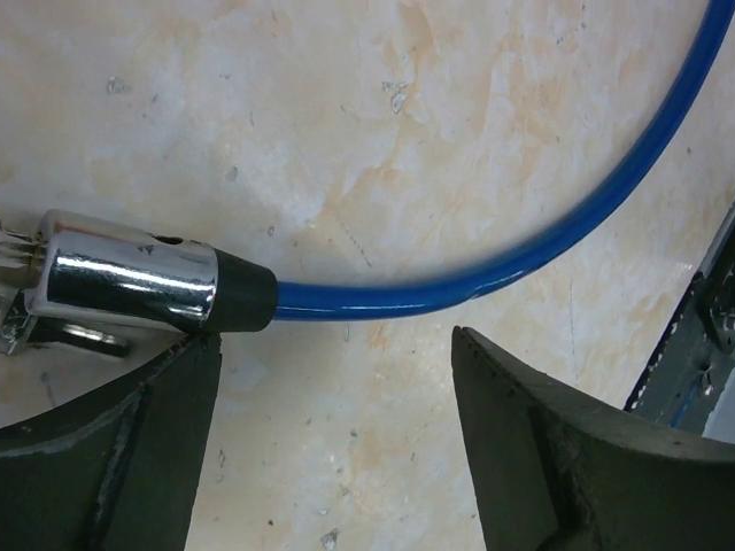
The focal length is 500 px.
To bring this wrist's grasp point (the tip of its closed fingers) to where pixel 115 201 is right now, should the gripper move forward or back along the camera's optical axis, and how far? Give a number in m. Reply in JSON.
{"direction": "back", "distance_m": 0.020}

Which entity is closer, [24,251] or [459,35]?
[24,251]

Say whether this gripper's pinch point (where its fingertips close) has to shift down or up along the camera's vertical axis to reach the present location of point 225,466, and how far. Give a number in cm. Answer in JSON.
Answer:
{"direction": "down", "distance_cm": 4.4}

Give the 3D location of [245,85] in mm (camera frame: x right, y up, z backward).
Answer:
(-37, 57, -145)

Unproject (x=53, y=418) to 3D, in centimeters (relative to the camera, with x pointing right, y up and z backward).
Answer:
(-5.2, -2.4, -7.9)

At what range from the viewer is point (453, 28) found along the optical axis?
7.52 inches

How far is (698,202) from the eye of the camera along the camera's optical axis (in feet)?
1.150

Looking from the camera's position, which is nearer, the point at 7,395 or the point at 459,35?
the point at 7,395

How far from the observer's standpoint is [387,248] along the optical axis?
0.619 ft

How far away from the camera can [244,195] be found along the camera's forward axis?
0.494 feet

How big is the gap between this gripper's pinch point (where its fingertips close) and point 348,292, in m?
0.027

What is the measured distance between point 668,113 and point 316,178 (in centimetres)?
23.7

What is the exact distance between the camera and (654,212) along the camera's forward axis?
31.4 centimetres

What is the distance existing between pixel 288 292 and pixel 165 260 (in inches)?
1.85

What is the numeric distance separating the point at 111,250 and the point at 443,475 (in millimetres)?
183

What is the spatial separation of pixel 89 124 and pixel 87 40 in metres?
0.020

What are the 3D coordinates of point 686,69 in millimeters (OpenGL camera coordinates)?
(188, 122, -304)

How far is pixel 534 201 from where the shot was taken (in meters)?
0.239

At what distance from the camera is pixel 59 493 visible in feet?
0.202

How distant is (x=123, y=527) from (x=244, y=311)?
63 millimetres

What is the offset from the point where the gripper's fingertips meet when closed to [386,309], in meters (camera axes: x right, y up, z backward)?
(0.017, 0.007, -0.032)

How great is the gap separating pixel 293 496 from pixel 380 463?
0.041m

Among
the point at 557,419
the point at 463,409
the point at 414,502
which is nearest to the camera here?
the point at 557,419

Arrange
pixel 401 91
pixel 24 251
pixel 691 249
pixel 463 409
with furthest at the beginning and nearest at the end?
pixel 691 249 > pixel 401 91 > pixel 463 409 > pixel 24 251

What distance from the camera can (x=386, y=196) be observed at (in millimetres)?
185

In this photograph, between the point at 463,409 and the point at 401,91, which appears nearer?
the point at 463,409

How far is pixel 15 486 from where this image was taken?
0.053 m
